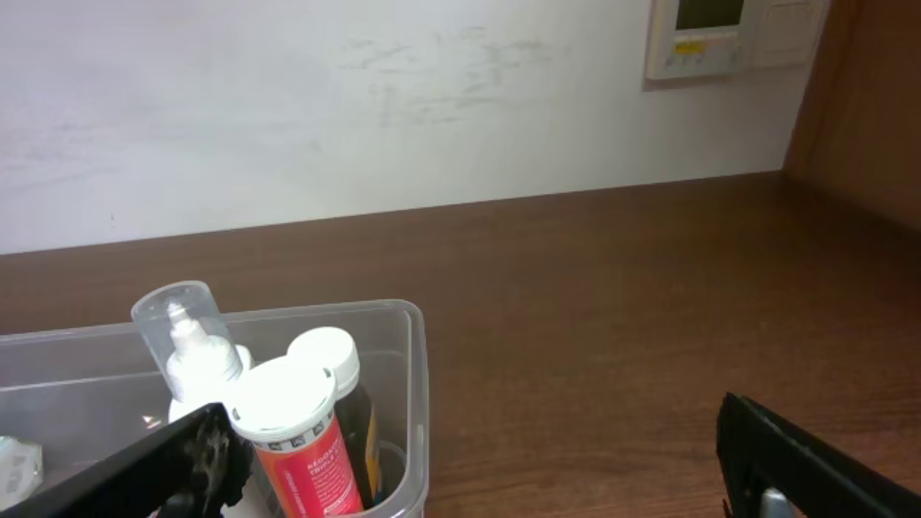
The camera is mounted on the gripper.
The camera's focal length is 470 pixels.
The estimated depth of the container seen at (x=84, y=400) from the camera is 27.3 cm.
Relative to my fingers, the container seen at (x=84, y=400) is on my left.
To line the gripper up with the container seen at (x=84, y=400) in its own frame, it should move 22.1 cm left and 11.9 cm down.
